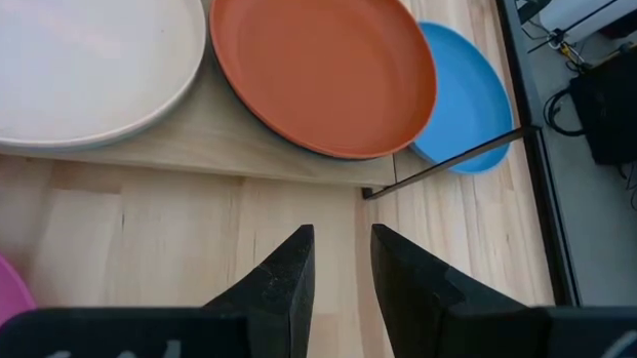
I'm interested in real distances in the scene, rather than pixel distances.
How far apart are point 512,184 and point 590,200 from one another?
180.8 cm

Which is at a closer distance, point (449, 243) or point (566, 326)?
point (566, 326)

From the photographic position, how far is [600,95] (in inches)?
69.75

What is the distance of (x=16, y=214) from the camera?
0.712 ft

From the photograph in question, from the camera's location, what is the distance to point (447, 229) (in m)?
0.363

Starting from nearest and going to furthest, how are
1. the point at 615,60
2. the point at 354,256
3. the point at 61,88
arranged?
1. the point at 61,88
2. the point at 354,256
3. the point at 615,60

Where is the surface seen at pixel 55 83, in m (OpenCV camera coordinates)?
(-0.168, -0.061, 0.209)

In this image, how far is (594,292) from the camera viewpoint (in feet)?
5.283

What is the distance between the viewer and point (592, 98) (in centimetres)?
180.4

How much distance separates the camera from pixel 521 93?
197 mm

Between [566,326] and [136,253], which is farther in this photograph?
[136,253]

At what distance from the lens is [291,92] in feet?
0.857

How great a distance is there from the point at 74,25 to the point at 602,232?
7.496 ft

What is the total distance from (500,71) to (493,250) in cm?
26.7

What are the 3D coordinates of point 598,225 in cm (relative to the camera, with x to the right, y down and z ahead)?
(147.0, 24.2, 174.9)

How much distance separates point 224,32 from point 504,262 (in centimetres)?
37.5

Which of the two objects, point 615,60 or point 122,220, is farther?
point 615,60

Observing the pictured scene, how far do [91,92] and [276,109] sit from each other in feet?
0.403

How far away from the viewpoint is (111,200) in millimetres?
242

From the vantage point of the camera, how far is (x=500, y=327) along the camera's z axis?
46 mm

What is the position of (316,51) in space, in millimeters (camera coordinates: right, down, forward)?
(-2, -110, 288)

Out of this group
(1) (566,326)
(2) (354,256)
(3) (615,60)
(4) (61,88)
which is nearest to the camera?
(1) (566,326)

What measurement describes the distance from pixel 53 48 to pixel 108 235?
0.424 ft
